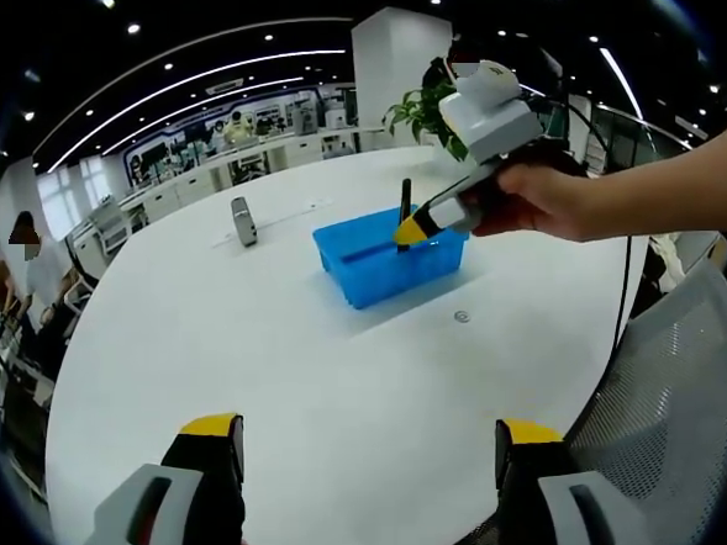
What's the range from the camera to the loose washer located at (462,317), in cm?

25.7

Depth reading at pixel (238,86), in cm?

343.1

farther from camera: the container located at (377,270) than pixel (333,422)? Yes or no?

yes

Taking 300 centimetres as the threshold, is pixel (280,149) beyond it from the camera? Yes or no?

no

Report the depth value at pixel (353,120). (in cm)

324.9

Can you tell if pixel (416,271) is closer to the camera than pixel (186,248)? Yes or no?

yes

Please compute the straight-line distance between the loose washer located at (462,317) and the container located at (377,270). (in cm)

10.2

